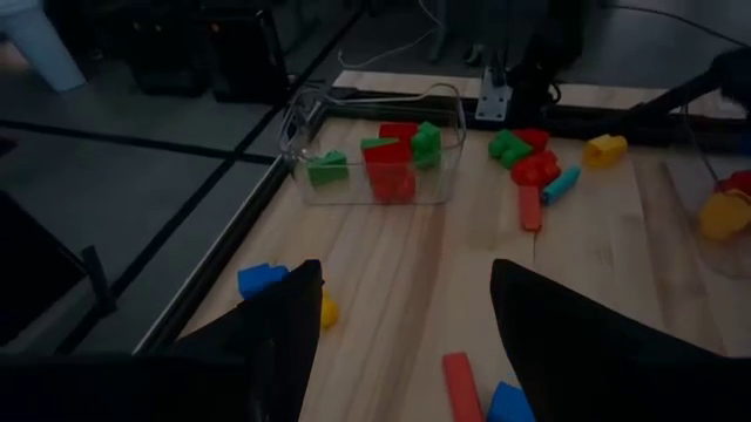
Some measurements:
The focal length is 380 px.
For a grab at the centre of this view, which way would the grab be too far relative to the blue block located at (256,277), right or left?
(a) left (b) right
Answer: (b)
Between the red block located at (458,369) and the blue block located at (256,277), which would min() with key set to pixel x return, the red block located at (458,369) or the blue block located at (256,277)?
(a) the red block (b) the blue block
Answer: (b)
